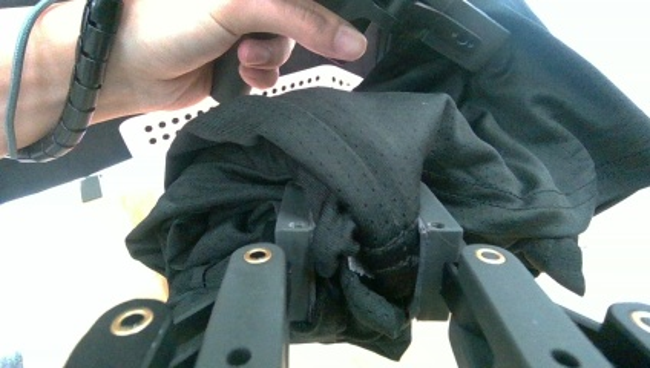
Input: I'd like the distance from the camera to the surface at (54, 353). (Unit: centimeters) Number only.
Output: 24.8
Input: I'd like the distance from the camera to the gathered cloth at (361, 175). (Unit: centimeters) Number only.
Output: 8.1
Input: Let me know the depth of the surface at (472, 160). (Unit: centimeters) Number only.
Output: 10.4
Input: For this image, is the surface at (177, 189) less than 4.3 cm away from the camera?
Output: no
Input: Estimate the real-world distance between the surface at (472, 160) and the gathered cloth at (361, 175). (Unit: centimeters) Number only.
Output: 4.4
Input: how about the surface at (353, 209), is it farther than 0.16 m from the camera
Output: no
